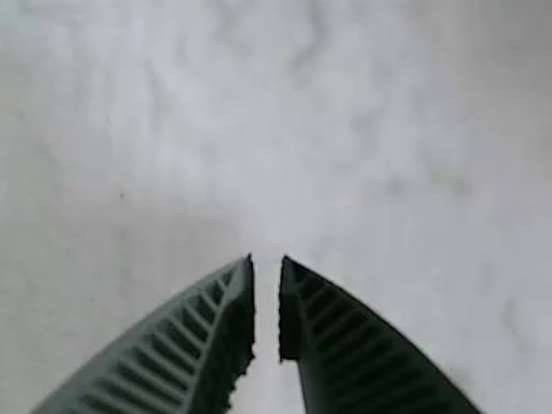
Q: I need the actual distance from the surface at (455,229) to the surface at (466,30), not the on-screen one.
A: around 0.051 m
Q: Please tell me the depth of the surface at (454,281) as seen from the camera.
A: around 0.162 m
Q: How far does the surface at (469,340) lie from the point of view of this shot?
A: around 0.161 m
